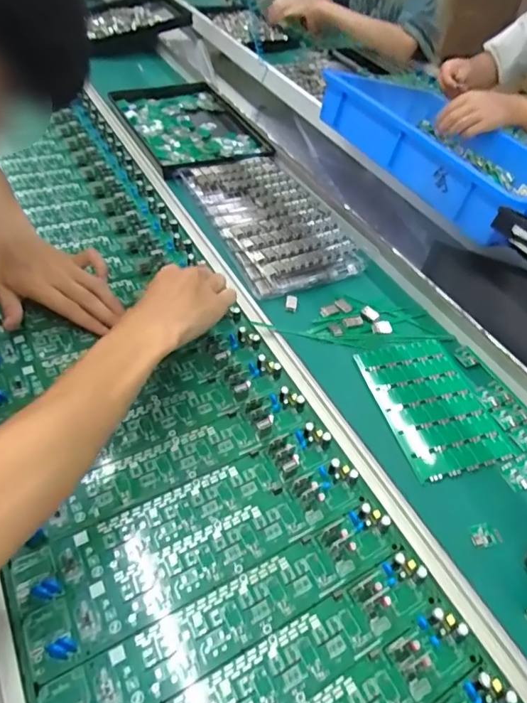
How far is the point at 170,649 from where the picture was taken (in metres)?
0.375

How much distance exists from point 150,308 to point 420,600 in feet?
1.102

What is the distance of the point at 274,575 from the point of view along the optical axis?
16.22 inches

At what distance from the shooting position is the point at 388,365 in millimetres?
556

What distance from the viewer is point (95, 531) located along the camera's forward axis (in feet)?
1.416

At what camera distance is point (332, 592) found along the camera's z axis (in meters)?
0.404

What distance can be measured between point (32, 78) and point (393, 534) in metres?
0.553

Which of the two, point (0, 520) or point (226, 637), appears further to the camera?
point (226, 637)

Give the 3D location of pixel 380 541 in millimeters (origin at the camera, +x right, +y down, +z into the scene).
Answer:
(103, 165, 432)

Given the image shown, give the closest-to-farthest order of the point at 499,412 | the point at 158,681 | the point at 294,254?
the point at 158,681 < the point at 499,412 < the point at 294,254

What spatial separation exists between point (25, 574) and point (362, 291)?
0.466 metres

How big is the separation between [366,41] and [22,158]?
1.037 metres

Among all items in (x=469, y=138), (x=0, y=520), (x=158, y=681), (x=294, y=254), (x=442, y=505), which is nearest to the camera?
(x=0, y=520)

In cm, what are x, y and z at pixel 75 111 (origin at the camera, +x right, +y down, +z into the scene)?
(-34.4, -44.3, 94.3)

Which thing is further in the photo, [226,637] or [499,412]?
[499,412]

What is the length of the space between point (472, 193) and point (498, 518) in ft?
1.341

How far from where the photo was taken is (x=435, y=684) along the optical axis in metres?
0.363

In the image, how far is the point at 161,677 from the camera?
0.364 metres

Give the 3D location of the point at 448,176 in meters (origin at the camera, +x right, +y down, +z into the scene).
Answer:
(0.256, -0.241, 0.658)

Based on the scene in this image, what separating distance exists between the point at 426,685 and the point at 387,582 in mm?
72

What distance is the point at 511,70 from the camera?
45.32 inches

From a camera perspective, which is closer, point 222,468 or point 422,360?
point 222,468

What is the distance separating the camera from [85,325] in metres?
0.589
